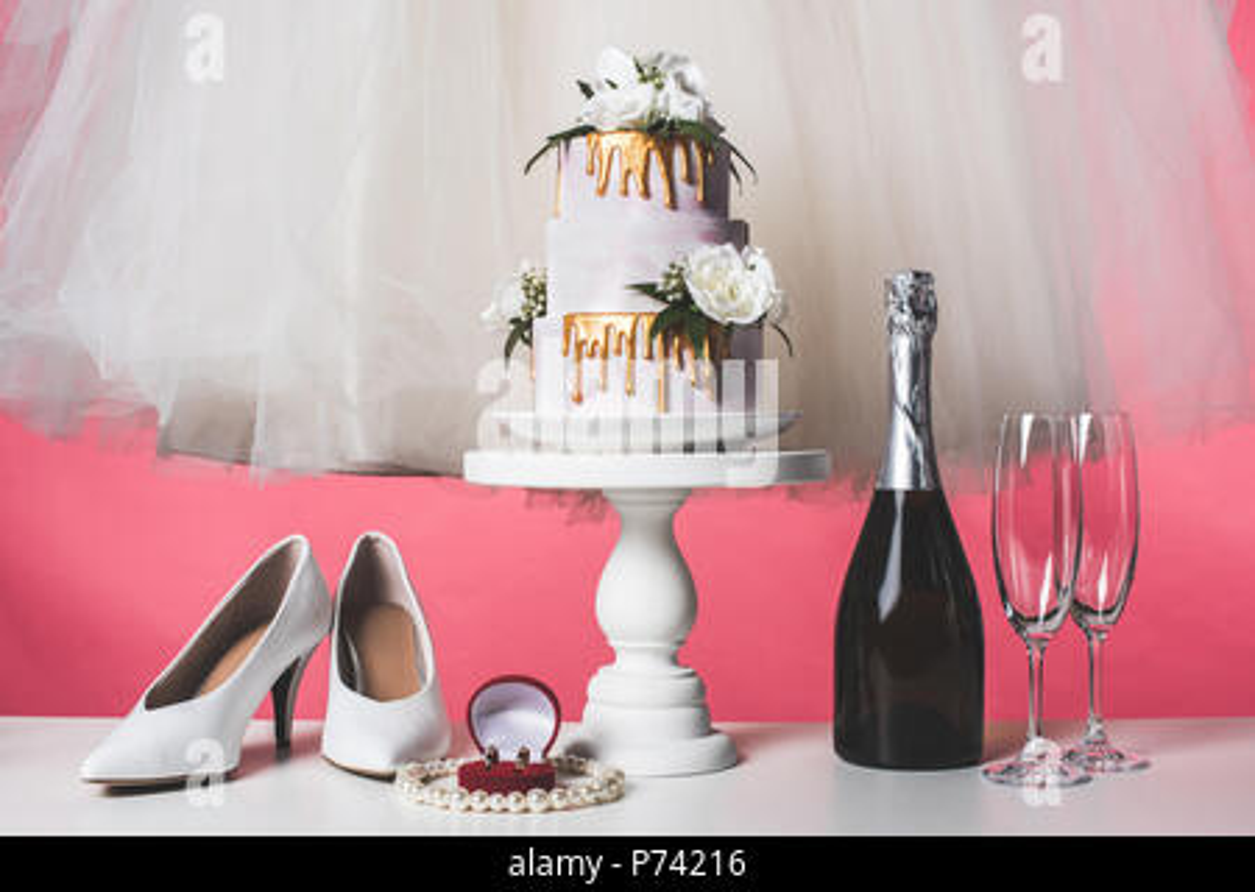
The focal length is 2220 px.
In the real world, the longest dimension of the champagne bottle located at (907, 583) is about one foot.
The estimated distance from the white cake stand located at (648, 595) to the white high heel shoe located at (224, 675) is one foot.
